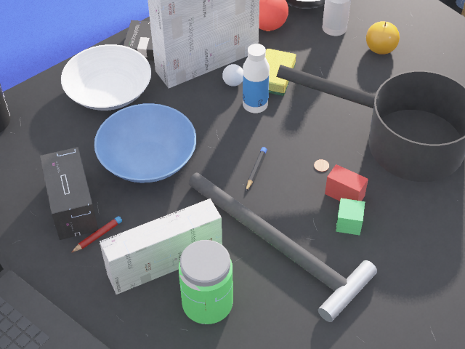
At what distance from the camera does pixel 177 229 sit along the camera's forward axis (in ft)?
3.85

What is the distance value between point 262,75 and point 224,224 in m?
0.27

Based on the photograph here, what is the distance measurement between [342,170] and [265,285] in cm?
23.0

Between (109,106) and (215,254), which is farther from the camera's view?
(109,106)

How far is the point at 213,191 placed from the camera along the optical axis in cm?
130.0

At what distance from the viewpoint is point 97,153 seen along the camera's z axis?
132.2 cm

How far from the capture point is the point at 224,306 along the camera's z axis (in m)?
1.15

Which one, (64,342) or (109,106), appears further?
(109,106)

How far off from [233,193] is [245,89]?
0.648 ft

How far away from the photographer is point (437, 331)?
1169 mm

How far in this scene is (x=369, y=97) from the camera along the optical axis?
133.2 centimetres

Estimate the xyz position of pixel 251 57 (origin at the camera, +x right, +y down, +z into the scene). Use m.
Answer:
(0.031, -0.197, 1.353)

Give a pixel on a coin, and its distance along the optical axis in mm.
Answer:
[321, 165], 1363 mm

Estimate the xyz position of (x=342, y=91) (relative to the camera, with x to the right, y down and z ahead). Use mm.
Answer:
(182, -138, 1333)

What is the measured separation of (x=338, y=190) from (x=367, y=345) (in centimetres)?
26.3

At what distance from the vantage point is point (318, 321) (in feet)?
3.87

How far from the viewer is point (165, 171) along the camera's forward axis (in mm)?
1353

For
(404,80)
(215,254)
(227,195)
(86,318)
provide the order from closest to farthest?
(215,254) → (86,318) → (227,195) → (404,80)
